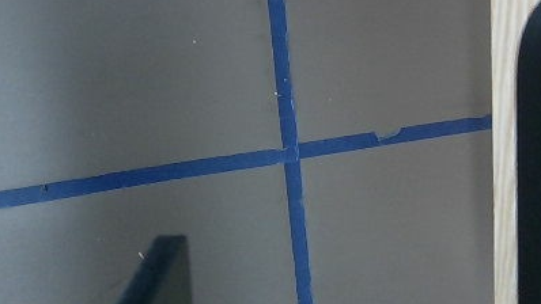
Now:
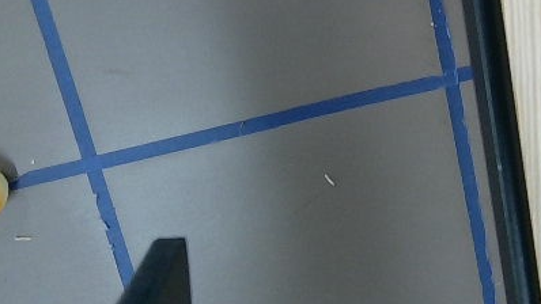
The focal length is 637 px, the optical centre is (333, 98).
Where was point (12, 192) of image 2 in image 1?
out of view
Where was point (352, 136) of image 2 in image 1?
[175, 210]
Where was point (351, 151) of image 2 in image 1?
[172, 226]
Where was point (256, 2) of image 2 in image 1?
[72, 48]
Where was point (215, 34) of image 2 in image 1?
[17, 81]
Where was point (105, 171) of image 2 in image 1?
out of view
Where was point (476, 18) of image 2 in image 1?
moved
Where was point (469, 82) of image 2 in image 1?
[311, 159]
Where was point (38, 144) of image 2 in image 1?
out of view
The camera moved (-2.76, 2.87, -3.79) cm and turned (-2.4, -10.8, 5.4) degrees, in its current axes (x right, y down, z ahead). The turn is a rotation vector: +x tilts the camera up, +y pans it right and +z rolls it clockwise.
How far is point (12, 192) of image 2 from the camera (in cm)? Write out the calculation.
Same point in image 1: out of view, so can't triangulate
Estimated depth ≈ 40.5 cm
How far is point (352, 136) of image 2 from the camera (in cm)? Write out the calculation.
Same point in image 1: (175, 210)
Lens distortion: small
Without the rotation = (175, 210) rotated by (2.4, 10.8, -5.4) degrees = (308, 188)
Shift in y = 188 - 136 = 52 px
Pixels from centre = 188 - 98 = 90 px
Depth = (focal length * move down - pixels from centre * move ahead) / shift = (637 * 2.87 - 90 * (-3.79)) / 52 = (1828.19 - (-341.1)) / 52 = 2169.29 / 52 = 41.7 cm
